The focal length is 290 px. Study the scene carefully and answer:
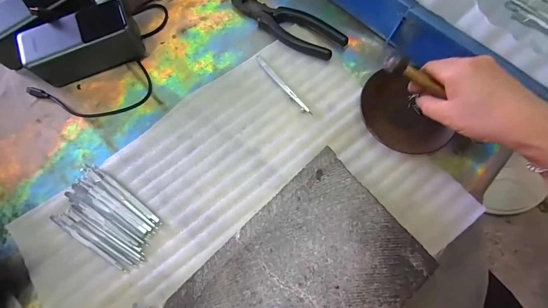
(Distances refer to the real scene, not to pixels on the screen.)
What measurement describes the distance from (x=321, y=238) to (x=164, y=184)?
190mm

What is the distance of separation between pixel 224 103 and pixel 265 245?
189 millimetres

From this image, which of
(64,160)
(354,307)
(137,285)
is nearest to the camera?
(354,307)

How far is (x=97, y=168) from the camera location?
13.51 inches

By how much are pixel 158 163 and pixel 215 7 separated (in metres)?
0.235

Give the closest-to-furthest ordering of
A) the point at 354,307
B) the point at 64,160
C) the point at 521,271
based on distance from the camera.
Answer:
the point at 354,307 → the point at 64,160 → the point at 521,271

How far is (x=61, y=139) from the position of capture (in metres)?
0.358

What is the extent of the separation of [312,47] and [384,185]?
0.197m

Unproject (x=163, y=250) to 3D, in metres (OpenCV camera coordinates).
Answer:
(-0.124, 0.108, 0.326)

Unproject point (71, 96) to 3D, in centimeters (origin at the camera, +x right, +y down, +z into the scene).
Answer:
(-26.3, -7.5, 37.2)

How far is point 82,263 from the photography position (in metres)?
0.316

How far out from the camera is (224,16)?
0.411 meters

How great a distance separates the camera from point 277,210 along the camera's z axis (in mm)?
286

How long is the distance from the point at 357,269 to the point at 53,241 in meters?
0.328

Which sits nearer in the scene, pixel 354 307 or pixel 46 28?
pixel 354 307

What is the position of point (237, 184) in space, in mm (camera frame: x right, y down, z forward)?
(-43, 36, 348)

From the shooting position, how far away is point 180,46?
0.395 m

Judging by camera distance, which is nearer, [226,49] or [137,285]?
[137,285]

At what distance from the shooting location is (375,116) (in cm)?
36.4

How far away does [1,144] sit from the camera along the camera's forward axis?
14.05 inches

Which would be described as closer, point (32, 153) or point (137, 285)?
point (137, 285)

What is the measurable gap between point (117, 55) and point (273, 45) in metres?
0.204

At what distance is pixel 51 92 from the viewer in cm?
36.9
